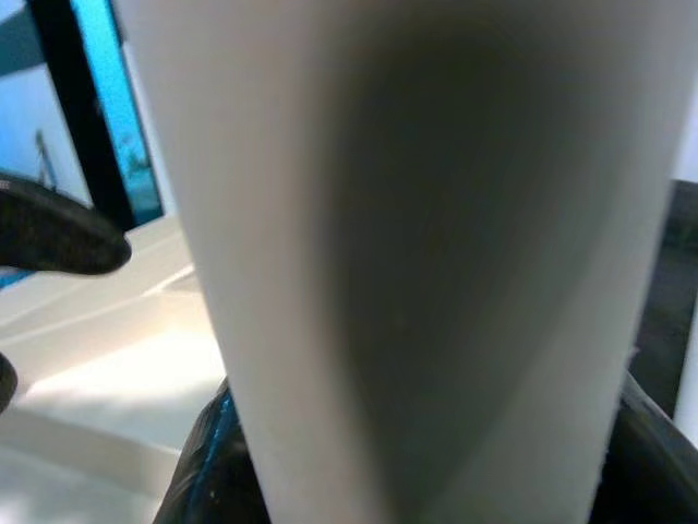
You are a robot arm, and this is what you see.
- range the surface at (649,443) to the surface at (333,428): 4.4cm
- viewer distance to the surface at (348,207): 4.2cm
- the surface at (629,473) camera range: 6.0cm
